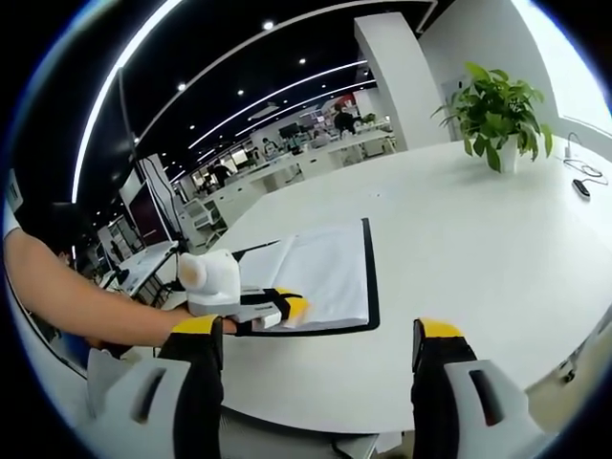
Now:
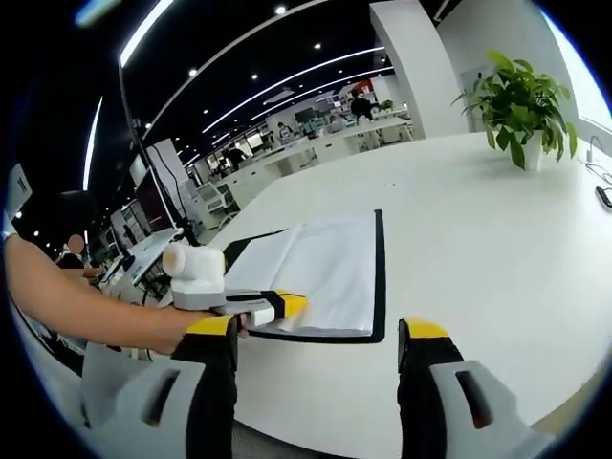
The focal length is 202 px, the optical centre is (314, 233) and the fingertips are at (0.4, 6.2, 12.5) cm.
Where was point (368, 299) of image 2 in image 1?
[362, 295]
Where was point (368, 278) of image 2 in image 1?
[361, 278]
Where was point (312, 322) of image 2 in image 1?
[313, 318]
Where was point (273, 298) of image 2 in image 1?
[278, 299]
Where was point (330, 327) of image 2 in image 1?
[329, 320]
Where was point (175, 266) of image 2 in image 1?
[197, 279]
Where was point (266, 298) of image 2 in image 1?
[272, 301]
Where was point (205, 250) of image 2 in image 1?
[222, 260]
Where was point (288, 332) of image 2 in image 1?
[291, 329]
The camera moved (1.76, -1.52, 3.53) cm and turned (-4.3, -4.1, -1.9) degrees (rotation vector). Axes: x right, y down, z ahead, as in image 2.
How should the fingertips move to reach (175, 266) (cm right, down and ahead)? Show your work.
In image 1: (197, 279)
Lens distortion: too large to triangulate
Estimated depth ≈ 16.7 cm
Right of the camera ≈ -14.0 cm
Down from the camera ≈ 3.3 cm
From the fingertips = (right, down, depth) - fingertips = (-14.0, 3.3, 16.7) - (0.4, 6.2, 12.5) = (-14.4, -2.9, 4.2) cm
Is that point where the fingertips would close? no
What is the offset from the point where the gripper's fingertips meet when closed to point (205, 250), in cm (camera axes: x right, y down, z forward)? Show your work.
In image 1: (222, 260)
Lens distortion: too large to triangulate
Estimated depth ≈ 19.7 cm
Right of the camera ≈ -11.9 cm
Down from the camera ≈ 1.8 cm
From the fingertips = (right, down, depth) - fingertips = (-11.9, 1.8, 19.7) - (0.4, 6.2, 12.5) = (-12.3, -4.4, 7.2) cm
Is that point where the fingertips would close? no
